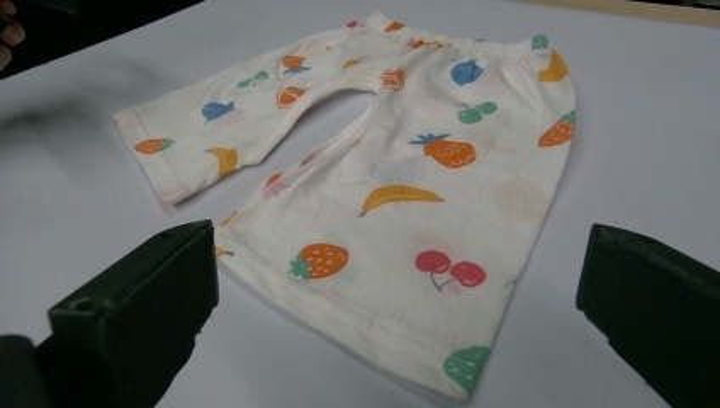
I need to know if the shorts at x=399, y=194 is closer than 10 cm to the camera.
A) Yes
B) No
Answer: B) No
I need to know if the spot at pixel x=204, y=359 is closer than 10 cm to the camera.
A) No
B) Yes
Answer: A) No
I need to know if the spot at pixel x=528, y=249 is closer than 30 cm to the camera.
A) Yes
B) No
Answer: A) Yes
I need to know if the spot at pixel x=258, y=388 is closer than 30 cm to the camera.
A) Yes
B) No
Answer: A) Yes
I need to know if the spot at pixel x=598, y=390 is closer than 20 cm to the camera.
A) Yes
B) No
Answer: A) Yes
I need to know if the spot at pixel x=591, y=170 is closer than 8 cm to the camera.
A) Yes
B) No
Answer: B) No
